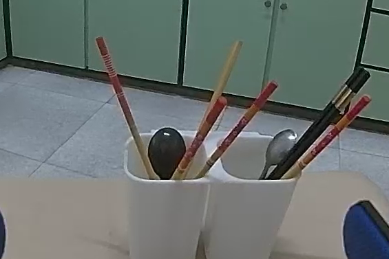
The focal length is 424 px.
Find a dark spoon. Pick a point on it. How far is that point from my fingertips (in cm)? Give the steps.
Where the fingertips would meet: pixel (175, 203), depth ≈ 13.1 cm
Dark spoon: pixel (164, 151), depth ≈ 38.7 cm
Ahead = object depth − fingertip depth = 38.7 − 13.1 = 25.6 cm
Right of the fingertips ≈ -1.0 cm
Down from the fingertips ≈ 1.9 cm
Distance = √(ahead² + right² + down²) = √(25.6² + (-1.0)² + 1.9²) = 25.7 cm
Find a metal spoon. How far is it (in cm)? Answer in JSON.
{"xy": [280, 148], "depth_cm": 38.8}
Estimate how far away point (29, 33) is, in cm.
204.7
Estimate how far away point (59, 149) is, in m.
1.475
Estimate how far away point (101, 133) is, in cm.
159.9
